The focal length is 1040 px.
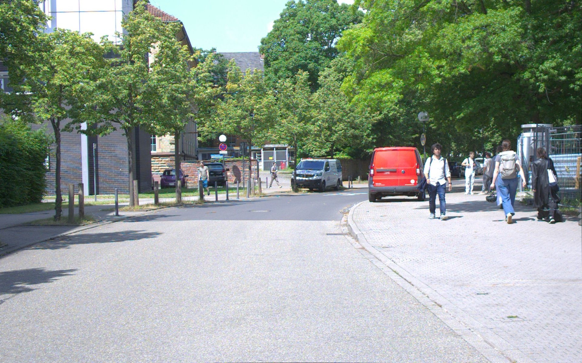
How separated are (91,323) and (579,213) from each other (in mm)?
15818

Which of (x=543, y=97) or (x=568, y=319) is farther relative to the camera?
(x=543, y=97)

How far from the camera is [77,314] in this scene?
10330 mm

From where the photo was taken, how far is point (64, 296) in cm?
1181

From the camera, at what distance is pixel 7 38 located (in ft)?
61.9

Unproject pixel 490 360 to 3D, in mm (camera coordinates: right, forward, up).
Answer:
(1551, 8005, -1404)

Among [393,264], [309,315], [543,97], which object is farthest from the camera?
[543,97]

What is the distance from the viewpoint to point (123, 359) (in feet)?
26.2

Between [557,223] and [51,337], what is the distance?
14064 mm

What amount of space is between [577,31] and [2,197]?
22485 millimetres

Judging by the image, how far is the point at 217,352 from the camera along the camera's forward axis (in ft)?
27.3

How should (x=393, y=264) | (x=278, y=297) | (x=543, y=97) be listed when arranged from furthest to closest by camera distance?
(x=543, y=97) → (x=393, y=264) → (x=278, y=297)

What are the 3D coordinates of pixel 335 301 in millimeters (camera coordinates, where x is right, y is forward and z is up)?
(503, 11306, -1342)

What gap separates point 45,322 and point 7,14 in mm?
9972

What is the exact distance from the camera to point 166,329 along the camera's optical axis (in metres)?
9.34

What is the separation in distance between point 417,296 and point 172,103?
23.3 meters

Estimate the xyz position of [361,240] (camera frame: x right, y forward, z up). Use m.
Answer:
(1.36, 19.60, -1.18)

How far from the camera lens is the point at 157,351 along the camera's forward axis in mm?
8235

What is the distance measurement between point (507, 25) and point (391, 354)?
30822 millimetres

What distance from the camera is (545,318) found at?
383 inches

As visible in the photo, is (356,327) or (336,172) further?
(336,172)

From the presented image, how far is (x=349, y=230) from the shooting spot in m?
22.6

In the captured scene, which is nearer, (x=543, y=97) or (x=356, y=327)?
(x=356, y=327)
